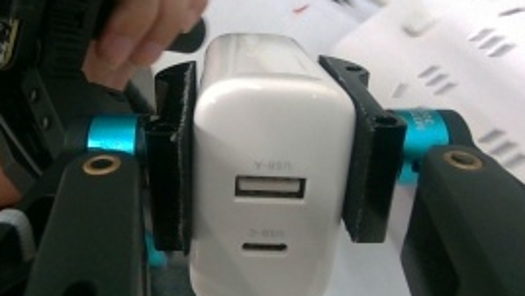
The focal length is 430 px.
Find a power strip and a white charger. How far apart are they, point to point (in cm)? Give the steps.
Power strip: at (492, 44), depth: about 17.2 cm
White charger: at (273, 110), depth: about 8.5 cm
Difference in the image plane: about 10.4 cm
Depth difference = 17.2 - 8.5 = 8.7 cm
Straight-line distance = sqrt(difference in the image plane^2 + depth difference^2) = sqrt(10.4^2 + 8.7^2) = 13.6 cm
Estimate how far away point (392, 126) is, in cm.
8.3
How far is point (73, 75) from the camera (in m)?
0.15
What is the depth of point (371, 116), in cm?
8.6
